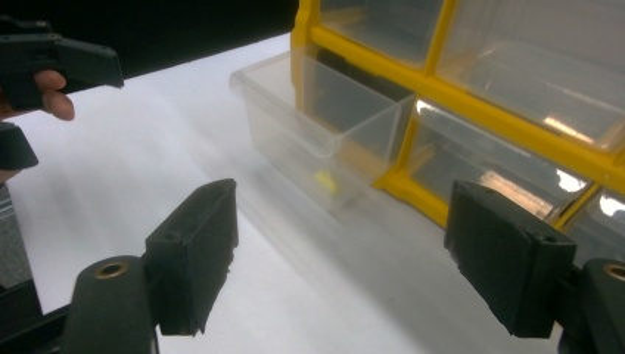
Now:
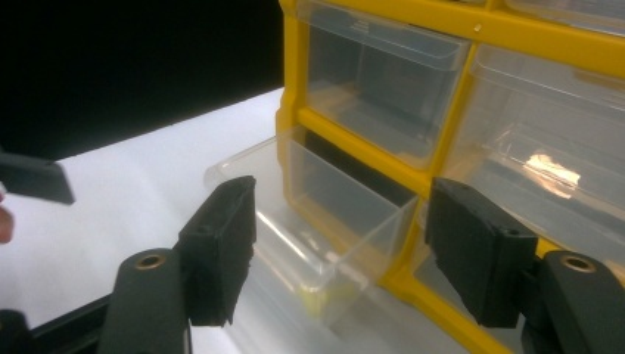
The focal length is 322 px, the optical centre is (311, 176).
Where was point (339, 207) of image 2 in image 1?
[346, 115]
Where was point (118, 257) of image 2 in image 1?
[153, 165]
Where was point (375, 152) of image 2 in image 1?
[379, 59]
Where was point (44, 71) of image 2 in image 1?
[75, 0]
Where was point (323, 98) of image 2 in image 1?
[334, 14]
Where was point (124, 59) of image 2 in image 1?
out of view
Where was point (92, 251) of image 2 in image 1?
[128, 158]
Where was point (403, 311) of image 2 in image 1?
[399, 208]
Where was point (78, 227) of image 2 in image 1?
[114, 141]
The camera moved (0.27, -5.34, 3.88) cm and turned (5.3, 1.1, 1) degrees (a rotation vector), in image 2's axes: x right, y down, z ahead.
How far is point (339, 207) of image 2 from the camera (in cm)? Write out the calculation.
Same point in image 1: (346, 115)
Lens distortion: small
Corrected for the turn = (346, 115) rotated by (-5.3, -1.1, -1) degrees = (339, 145)
Disparity in y = 145 − 207 = -62 px
Pixels from centre = 145 − 176 = -31 px
Depth = (focal length × move down − pixels from centre × move ahead) ÷ disparity = (322 × (-5.34) − (-31) × 3.88) ÷ (-62) = (-1719.48 − (-120.28)) ÷ (-62) = -1599.2 ÷ (-62) = 25.8 cm
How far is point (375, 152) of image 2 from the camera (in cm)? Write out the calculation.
Same point in image 1: (379, 59)
Lens distortion: small
Corrected for the turn = (379, 59) rotated by (-5.3, -1.1, -1) degrees = (369, 91)
Disparity in y = 91 − 152 = -61 px
Pixels from centre = 91 − 176 = -85 px
Depth = (focal length × move down − pixels from centre × move ahead) ÷ disparity = (322 × (-5.34) − (-85) × 3.88) ÷ (-61) = (-1719.48 − (-329.8)) ÷ (-61) = -1389.68 ÷ (-61) = 22.8 cm
